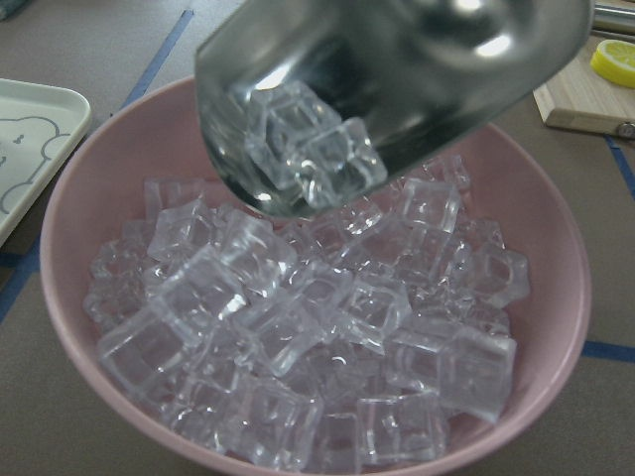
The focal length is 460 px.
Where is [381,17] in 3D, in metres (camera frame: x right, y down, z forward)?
(0.021, -0.074, 0.152)

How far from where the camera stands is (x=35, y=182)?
28.3 cm

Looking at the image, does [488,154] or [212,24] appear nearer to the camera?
[488,154]

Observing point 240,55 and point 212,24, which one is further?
point 212,24

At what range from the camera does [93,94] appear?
0.363 m

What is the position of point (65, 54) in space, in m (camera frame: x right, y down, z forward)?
(-0.217, -0.161, 0.395)

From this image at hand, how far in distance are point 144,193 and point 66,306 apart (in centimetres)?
8.1

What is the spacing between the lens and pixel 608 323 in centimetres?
27.4

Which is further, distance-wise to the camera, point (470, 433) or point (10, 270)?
point (10, 270)

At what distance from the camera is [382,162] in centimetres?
16.1

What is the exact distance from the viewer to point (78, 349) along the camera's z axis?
0.436ft

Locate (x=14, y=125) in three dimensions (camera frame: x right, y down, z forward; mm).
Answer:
(-216, -82, 327)

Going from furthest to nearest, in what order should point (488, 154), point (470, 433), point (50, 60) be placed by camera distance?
point (50, 60)
point (488, 154)
point (470, 433)

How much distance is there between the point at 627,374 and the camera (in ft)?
0.832

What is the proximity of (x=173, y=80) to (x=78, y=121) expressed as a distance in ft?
0.285

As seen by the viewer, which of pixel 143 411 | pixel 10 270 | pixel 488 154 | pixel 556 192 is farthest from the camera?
pixel 10 270

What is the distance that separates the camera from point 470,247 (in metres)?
0.224

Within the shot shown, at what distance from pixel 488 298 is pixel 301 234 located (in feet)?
0.299

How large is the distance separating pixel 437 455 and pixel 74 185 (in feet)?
0.547

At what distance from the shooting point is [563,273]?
0.191 meters

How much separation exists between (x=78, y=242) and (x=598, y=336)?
277mm

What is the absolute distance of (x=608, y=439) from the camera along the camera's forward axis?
0.229m

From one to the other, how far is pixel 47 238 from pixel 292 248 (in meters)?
0.099
